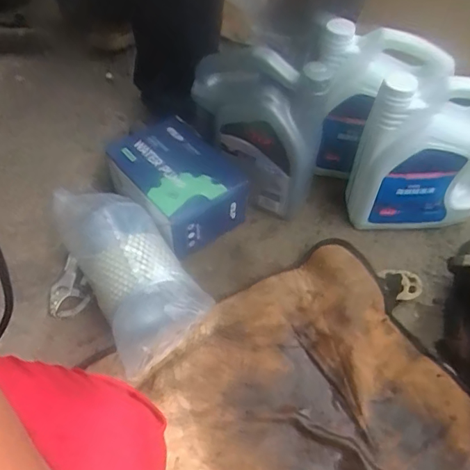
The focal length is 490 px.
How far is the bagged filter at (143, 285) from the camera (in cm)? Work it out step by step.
Edge pixels: (58, 189), (144, 374)
Real span ≈ 32.5 cm
Apparent span = √((144 - 58)² + (374 - 189)²) = 204 px
Depth = focal length × real span / apparent span = 490 × 32.5 / 204 = 78.1 cm
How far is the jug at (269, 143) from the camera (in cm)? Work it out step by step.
Edge pixels: (260, 46), (261, 208)
Real span ≈ 29.2 cm
Apparent span = √((261 - 260)² + (208 - 46)²) = 162 px
Depth = focal length × real span / apparent span = 490 × 29.2 / 162 = 88.3 cm
